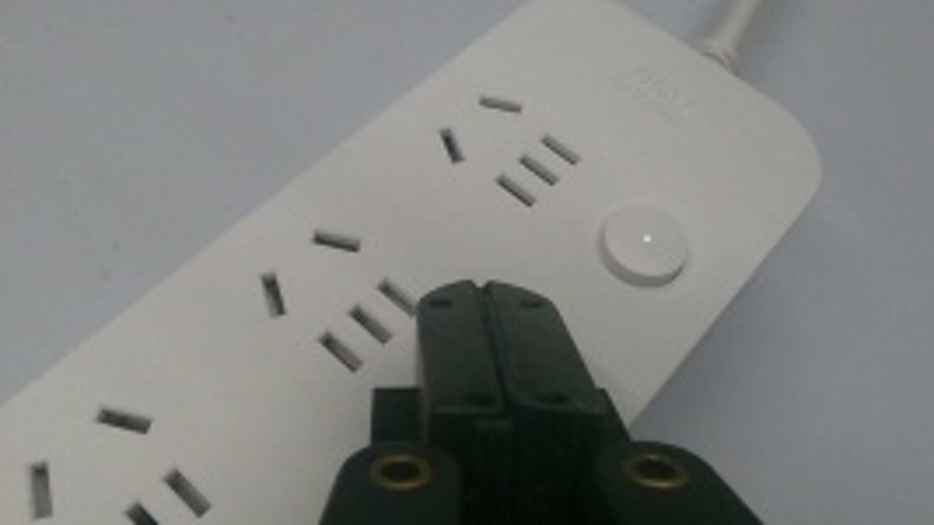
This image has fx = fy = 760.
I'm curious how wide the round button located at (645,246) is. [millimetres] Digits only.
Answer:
15
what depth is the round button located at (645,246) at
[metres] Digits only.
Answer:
0.124
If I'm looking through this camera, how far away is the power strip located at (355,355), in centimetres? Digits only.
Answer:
11.3
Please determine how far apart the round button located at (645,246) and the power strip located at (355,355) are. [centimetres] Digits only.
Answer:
5.1
